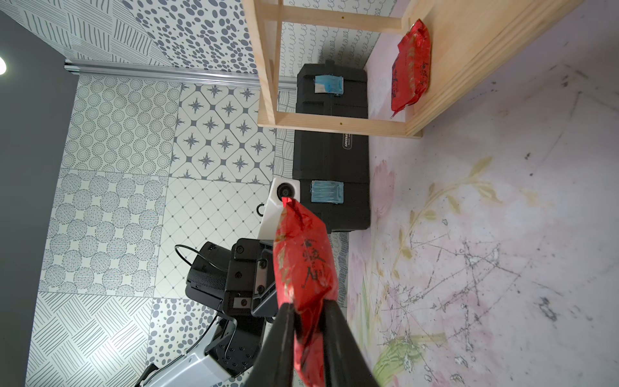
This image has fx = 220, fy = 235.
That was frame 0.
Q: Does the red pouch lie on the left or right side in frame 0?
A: right
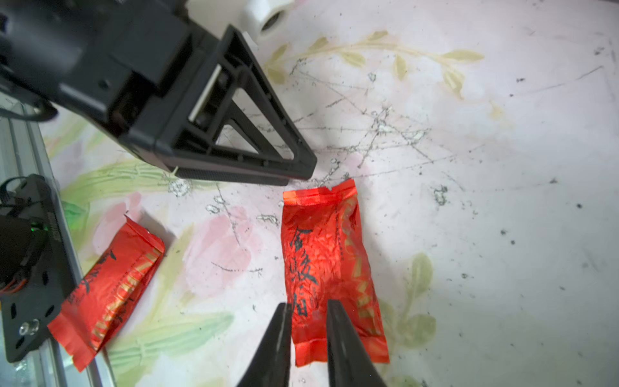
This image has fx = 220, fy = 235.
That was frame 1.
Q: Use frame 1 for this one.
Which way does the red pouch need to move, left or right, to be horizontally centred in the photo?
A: right
